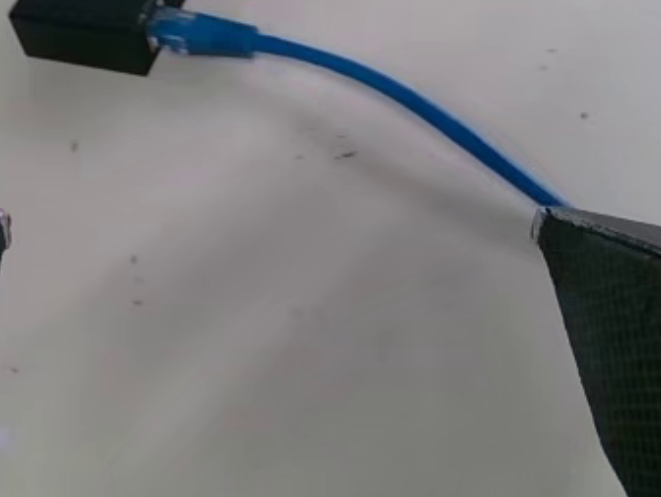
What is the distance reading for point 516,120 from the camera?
204 millimetres

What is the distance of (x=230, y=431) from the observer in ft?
0.542

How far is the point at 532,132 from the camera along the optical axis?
0.202m

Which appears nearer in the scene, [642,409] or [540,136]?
[642,409]

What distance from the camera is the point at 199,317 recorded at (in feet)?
0.592

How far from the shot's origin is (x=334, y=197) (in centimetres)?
19.5

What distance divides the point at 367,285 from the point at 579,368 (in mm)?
87

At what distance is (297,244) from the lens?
0.622 feet

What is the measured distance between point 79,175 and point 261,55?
0.063 metres

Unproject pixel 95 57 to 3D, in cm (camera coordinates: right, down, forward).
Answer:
(-7.0, -5.7, 22.1)

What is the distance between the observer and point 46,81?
221 mm

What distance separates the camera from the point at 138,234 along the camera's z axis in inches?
7.59

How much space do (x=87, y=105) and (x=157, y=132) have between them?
1.01 inches

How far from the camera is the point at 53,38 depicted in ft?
0.715

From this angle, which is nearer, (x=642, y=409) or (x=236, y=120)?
(x=642, y=409)

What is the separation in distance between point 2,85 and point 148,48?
0.157 ft

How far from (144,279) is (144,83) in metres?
0.065

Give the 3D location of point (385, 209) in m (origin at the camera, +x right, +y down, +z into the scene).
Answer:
(0.013, -0.010, 0.192)

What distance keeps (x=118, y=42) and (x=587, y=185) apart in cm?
13.0

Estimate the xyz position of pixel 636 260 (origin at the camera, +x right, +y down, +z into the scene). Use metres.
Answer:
(0.031, 0.001, 0.085)
